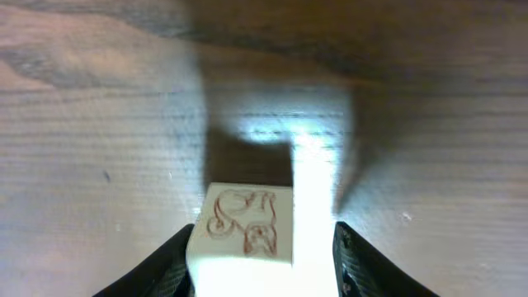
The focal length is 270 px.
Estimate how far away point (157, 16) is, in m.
0.068
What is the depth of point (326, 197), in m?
0.097
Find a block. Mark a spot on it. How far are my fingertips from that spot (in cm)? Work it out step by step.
Where the fingertips would meet: at (261, 245), depth: about 9.5 cm
Block: at (239, 256), depth: about 7.3 cm
Forward = object depth - fingertip depth = 7.3 - 9.5 = -2.2 cm
Right of the fingertips: about -0.6 cm
Down from the fingertips: about -0.5 cm
Total distance = sqrt(forward^2 + right^2 + down^2) = sqrt((-2.2)^2 + (-0.6)^2 + (-0.5)^2) = 2.3 cm
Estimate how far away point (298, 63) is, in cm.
7.1
